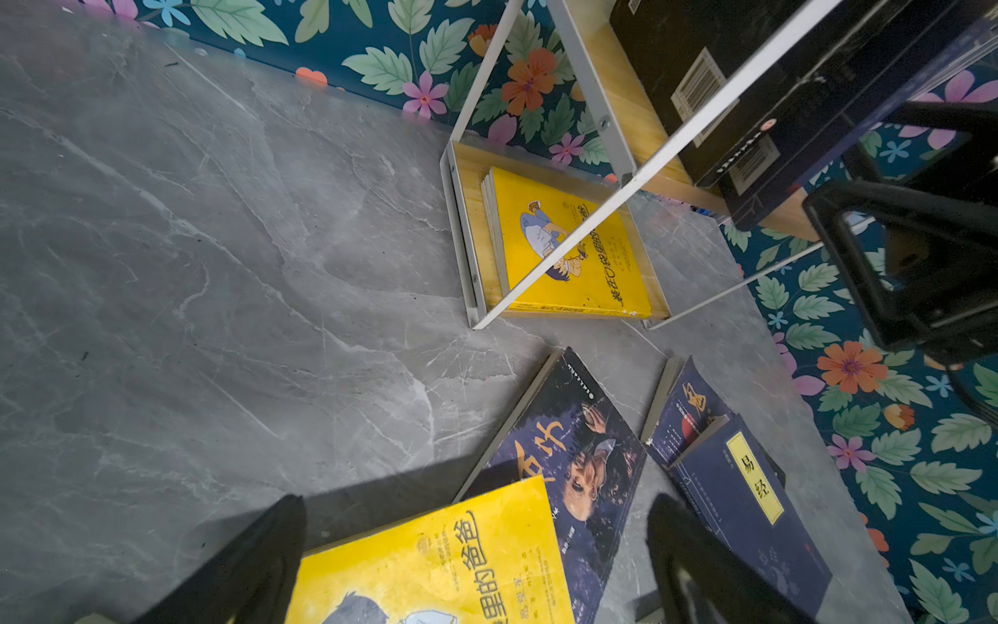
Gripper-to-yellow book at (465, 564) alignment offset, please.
left: 0.7 cm / down: 15.8 cm

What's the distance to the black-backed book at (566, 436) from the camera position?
roughly 33.2 cm

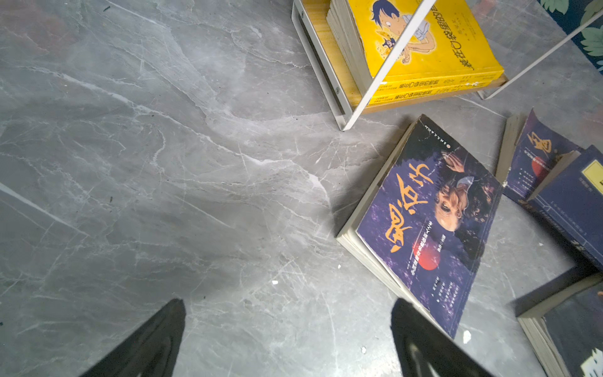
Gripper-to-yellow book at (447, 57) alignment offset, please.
right: 20.9 cm / up: 11.1 cm

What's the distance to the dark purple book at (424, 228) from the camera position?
roughly 23.4 cm

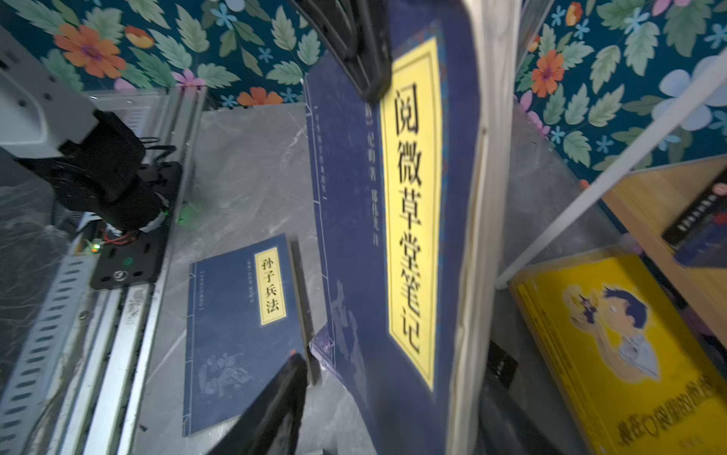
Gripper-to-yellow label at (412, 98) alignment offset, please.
right: 1.1 cm / up: 8.3 cm

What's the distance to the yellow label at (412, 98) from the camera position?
roughly 7.4 cm

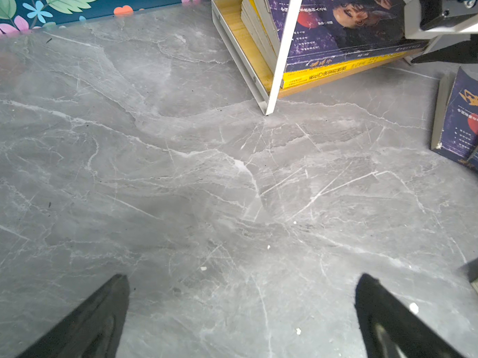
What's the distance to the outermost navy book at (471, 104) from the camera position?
roughly 34.1 cm

